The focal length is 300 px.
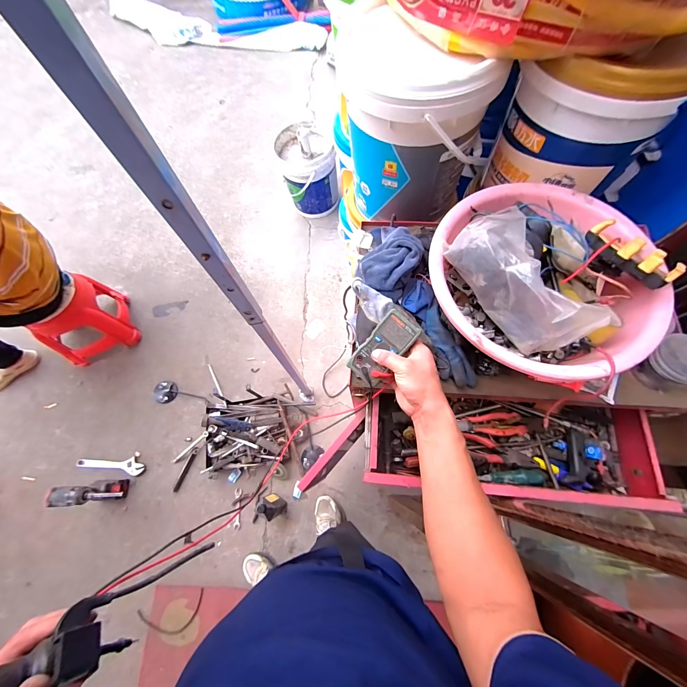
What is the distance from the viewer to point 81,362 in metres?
1.28

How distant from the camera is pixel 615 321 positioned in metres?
0.45

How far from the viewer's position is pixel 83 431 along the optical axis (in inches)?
47.97

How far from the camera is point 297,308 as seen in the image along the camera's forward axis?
56.89 inches

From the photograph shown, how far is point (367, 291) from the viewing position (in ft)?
1.83

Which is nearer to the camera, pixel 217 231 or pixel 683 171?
pixel 683 171

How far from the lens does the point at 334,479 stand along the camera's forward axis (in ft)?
3.89

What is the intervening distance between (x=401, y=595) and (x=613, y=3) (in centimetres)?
74.9

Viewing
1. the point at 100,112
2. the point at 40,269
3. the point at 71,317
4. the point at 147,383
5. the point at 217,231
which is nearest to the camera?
the point at 100,112

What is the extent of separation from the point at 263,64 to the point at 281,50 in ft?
0.42

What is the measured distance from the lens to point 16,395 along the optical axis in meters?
1.23

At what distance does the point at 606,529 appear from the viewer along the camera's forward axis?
1.102ft

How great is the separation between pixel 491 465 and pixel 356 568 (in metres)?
0.37

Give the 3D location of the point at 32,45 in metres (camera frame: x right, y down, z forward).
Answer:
(-0.192, -0.184, 0.184)

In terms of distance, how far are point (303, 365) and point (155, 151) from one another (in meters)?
1.10

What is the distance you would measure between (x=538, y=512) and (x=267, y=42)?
98.63 inches

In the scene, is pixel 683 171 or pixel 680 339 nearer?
pixel 680 339

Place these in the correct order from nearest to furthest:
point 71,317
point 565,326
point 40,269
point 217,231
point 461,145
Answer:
point 565,326
point 461,145
point 40,269
point 71,317
point 217,231

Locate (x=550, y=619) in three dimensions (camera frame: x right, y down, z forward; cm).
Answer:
(20.0, 26.7, 28.7)

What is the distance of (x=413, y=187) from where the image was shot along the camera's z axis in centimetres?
66.6

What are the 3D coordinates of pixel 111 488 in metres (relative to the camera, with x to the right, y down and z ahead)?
(-0.833, 0.521, 1.068)

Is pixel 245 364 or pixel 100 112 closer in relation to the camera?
pixel 100 112

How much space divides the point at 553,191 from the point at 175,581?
1.55m
